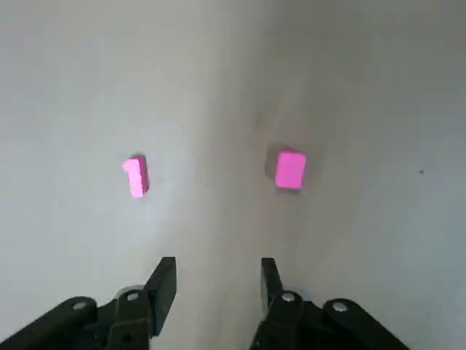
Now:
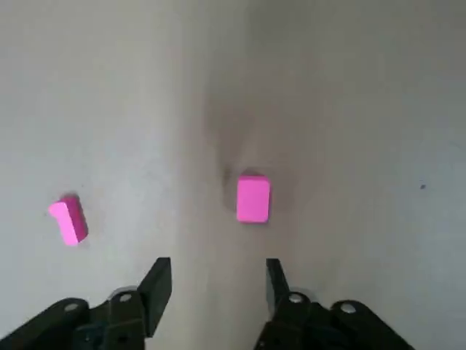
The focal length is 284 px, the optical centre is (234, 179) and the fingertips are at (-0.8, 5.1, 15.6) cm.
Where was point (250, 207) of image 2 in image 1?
[286, 176]
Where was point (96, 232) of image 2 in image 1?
[156, 188]
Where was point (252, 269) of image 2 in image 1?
[281, 237]
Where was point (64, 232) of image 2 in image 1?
[131, 185]
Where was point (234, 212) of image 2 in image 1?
[272, 179]
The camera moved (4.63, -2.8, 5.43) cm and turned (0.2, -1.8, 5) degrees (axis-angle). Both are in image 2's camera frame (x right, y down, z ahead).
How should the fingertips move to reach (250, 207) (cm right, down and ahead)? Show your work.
Match in image 1: (286, 176)
Lens distortion: small
With the camera's turn undone = (286, 176) rotated by (-0.2, 1.8, -5) degrees = (295, 172)
Parallax in x = 295 - 250 = 45 px
Pixels from centre = 295 - 234 = 61 px
Depth = (focal length · move right - pixels from centre · move ahead) / parallax = (284 · 4.63 - 61 · 5.43) / 45 = (1314.92 - 331.23) / 45 = 983.69 / 45 = 21.9 cm
Right of the camera = (x - centre x) · depth / focal length = (250 - 234) · 21.9 / 284 = 1.2 cm
Down from the camera = (y - centre y) · depth / focal length = (207 - 179) · 21.9 / 284 = 2.2 cm
Offset = (right, down, depth) - fingertips = (1.2, 2.2, 21.9) - (-0.8, 5.1, 15.6) = (2.0, -2.9, 6.3) cm
Is that point where the fingertips would close? no
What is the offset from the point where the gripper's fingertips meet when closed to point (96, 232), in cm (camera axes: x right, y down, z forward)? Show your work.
Match in image 1: (156, 188)
Lens distortion: small
With the camera's turn undone = (156, 188) rotated by (-0.2, 1.8, -5) degrees = (167, 195)
Parallax in x = 167 - 96 = 71 px
Pixels from centre = 167 - 234 = -67 px
Depth = (focal length · move right - pixels from centre · move ahead) / parallax = (284 · 4.63 - (-67) · 5.43) / 71 = (1314.92 - (-363.81)) / 71 = 1678.73 / 71 = 23.6 cm
Right of the camera = (x - centre x) · depth / focal length = (96 - 234) · 23.6 / 284 = -11.5 cm
Down from the camera = (y - centre y) · depth / focal length = (232 - 179) · 23.6 / 284 = 4.4 cm
Offset = (right, down, depth) - fingertips = (-11.5, 4.4, 23.6) - (-0.8, 5.1, 15.6) = (-10.7, -0.7, 8.0) cm
Is that point where the fingertips would close? no
